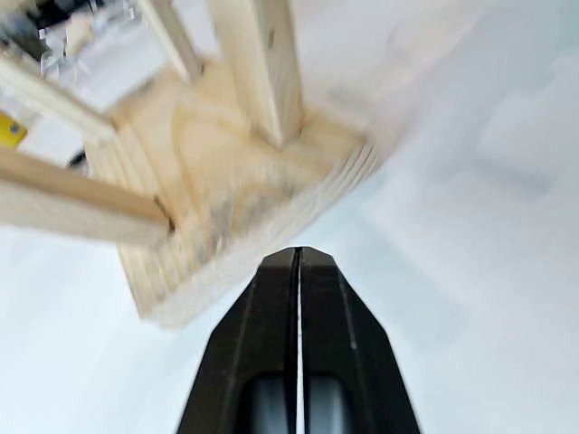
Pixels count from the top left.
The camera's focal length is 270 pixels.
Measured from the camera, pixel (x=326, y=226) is 14.3 cm away.
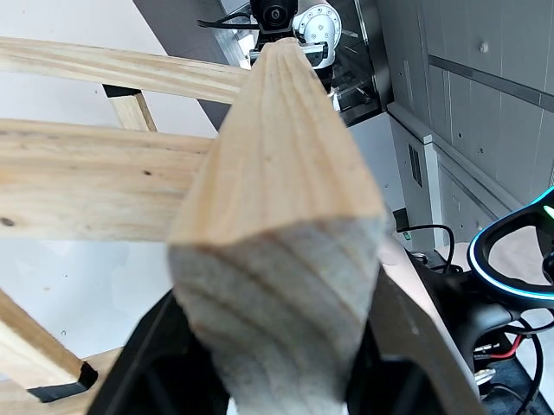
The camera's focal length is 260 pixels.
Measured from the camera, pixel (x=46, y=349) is 10.4 cm away.
